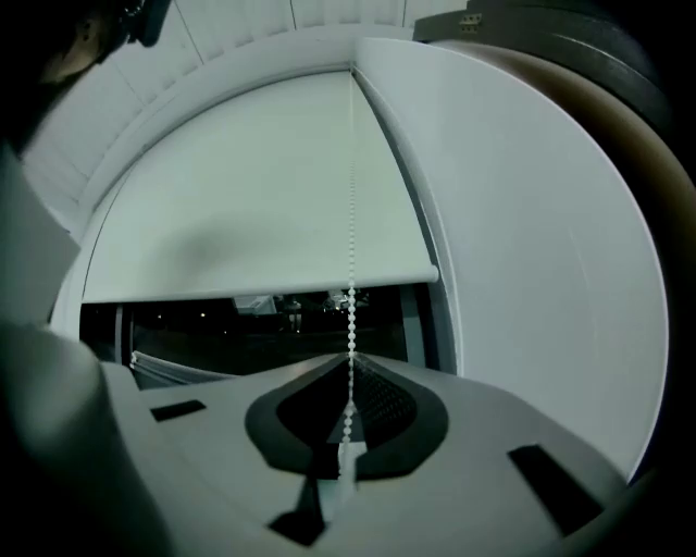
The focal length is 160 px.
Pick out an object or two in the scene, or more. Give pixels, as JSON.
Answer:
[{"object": "chain", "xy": [352, 316]}]

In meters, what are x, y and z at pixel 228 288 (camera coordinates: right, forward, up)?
(-0.181, 0.215, -0.021)

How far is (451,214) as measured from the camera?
0.664 ft

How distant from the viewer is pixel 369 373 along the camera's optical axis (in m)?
0.084

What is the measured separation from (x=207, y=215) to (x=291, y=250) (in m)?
0.217

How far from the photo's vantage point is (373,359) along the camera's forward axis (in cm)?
9.4

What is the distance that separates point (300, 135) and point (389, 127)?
0.262m

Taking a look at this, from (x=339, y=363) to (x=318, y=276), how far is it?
0.141 meters

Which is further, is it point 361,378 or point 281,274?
point 281,274

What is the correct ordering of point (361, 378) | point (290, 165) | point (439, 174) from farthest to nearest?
point (290, 165), point (439, 174), point (361, 378)

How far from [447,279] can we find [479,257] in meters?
0.079

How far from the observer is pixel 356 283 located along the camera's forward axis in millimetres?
216

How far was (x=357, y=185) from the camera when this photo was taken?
0.264 meters

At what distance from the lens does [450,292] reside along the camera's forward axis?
0.745 feet

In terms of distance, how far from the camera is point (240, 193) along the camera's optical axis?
10.54 inches

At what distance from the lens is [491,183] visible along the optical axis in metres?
0.122

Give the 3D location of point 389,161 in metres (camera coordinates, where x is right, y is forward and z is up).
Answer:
(0.081, 0.282, 0.225)
